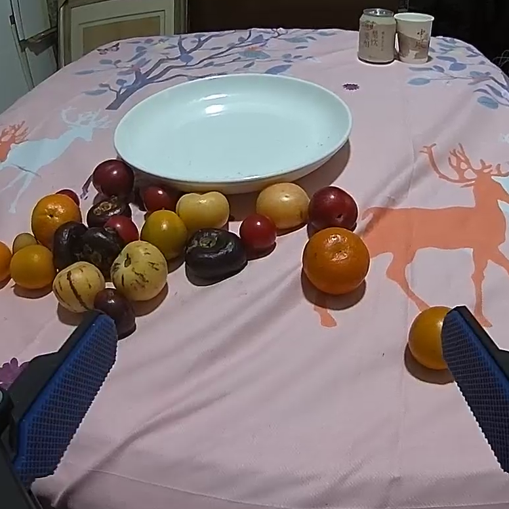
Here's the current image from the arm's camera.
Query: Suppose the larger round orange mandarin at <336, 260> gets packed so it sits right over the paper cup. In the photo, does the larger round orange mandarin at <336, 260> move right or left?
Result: right
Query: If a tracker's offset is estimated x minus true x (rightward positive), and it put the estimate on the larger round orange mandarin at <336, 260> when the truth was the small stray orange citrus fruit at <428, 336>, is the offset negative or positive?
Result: negative
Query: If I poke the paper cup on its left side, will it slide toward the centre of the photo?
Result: no
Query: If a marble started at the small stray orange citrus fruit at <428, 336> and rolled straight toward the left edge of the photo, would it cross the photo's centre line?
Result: yes
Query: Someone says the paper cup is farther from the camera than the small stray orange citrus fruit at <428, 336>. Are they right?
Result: yes
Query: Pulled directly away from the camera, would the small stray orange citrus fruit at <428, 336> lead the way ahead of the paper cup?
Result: no
